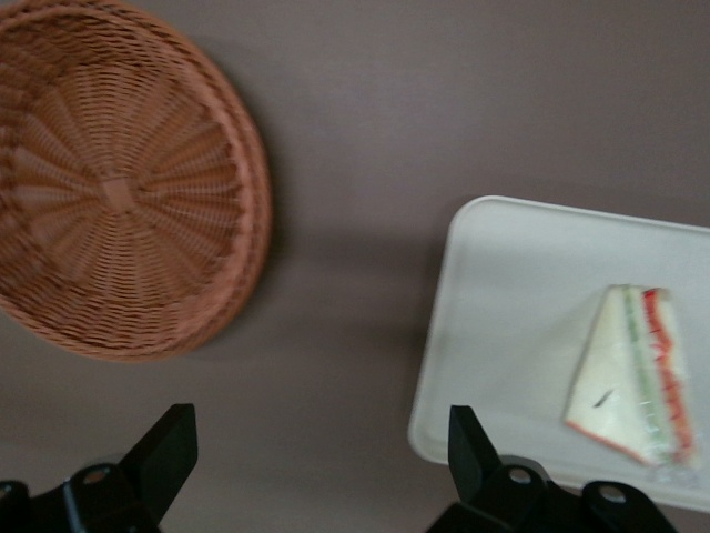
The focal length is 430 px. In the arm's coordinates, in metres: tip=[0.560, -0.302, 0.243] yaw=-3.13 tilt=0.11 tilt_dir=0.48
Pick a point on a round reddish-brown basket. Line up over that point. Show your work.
Round reddish-brown basket: pixel (137, 200)
Going straight down, the gripper lands at: (369, 272)
Gap right in the picture ≈ -0.209 m
Gap up in the picture ≈ 0.068 m
Picture right, in the arm's axes = (cos(yaw), sin(yaw)) = (cos(-3.13), sin(-3.13)) = (-1.000, -0.012)
Picture up, in the arm's axes = (-sin(yaw), cos(yaw)) = (0.012, -1.000)
Move = gap right * picture right + gap up * picture up = -0.209 * (-1.000, -0.012) + 0.068 * (0.012, -1.000) = (0.210, -0.065) m
New position = tip + move = (0.560, -0.302) + (0.210, -0.065) = (0.770, -0.367) m
Distance to move = sqrt(0.210^2 + (-0.065)^2) = 0.220 m
Already lined up (within 0.02 m)? 0.220 >= 0.02, so no
